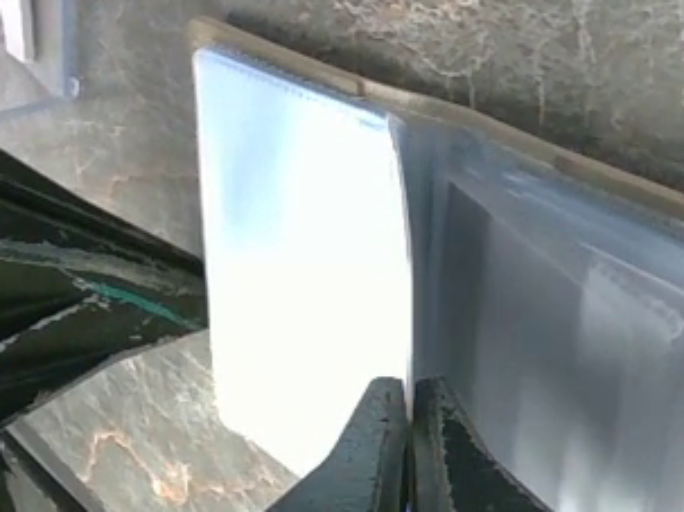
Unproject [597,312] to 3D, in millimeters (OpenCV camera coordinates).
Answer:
(40, 9, 149)

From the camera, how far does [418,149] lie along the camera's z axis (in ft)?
0.548

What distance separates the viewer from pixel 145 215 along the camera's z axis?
27.2 cm

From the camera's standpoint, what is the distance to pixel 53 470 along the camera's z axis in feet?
1.413

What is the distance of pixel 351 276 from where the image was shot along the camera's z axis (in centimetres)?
18.7

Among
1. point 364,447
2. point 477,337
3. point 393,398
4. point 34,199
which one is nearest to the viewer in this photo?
point 364,447

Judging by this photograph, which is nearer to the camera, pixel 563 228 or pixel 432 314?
pixel 563 228

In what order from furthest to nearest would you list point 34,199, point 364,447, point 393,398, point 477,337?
1. point 34,199
2. point 477,337
3. point 393,398
4. point 364,447

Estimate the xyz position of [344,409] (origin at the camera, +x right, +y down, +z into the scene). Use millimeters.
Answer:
(1, 32, 201)

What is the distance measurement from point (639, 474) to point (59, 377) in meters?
0.138

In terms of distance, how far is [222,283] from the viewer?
0.224 m

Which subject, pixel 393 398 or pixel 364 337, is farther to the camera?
pixel 364 337

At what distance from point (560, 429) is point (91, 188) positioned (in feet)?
0.594

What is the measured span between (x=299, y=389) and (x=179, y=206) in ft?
0.223

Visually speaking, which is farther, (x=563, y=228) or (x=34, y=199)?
(x=34, y=199)

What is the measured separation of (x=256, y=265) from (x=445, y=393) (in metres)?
0.087

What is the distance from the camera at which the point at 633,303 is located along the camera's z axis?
14.3cm

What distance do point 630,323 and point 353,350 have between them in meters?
0.064

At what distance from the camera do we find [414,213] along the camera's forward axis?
0.553 ft

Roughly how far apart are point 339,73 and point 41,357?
0.098 metres

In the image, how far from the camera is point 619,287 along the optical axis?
144 millimetres

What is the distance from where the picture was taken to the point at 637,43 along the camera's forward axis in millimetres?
132

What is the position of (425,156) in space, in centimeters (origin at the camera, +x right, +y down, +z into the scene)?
(1.5, -1.7, 16.7)
